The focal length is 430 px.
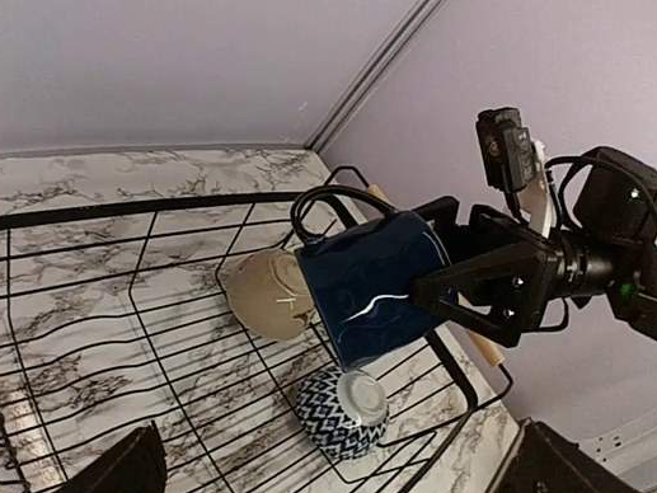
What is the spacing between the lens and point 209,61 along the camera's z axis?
1.848 ft

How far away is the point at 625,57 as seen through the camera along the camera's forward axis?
53.2 centimetres

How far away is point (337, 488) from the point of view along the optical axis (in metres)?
0.435

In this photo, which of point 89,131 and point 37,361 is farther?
point 89,131

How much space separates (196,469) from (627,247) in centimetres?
42.3

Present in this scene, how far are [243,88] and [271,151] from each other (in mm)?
165

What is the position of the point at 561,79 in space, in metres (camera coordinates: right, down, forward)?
(0.390, -0.278, 0.610)

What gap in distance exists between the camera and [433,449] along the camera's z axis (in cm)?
55.5

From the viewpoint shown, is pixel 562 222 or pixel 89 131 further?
pixel 89 131

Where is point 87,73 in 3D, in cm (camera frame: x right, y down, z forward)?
(-30.3, -21.3, 44.7)

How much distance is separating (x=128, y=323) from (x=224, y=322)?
0.118 m

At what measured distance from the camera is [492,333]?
25.1cm

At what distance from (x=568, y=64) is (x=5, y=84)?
0.818 meters

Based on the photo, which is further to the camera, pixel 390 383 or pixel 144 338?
pixel 390 383

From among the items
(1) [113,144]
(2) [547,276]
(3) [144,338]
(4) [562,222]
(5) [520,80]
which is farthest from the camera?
(5) [520,80]

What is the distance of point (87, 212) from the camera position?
29.9 cm

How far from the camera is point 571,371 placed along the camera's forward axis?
2.231ft

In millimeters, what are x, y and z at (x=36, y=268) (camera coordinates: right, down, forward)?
(-312, 26, 385)

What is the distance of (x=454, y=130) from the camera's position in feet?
2.457

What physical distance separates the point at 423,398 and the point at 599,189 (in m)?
0.432

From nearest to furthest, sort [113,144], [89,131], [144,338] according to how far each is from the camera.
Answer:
1. [144,338]
2. [89,131]
3. [113,144]

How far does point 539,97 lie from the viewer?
2.096 ft

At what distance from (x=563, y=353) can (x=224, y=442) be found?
1.984ft
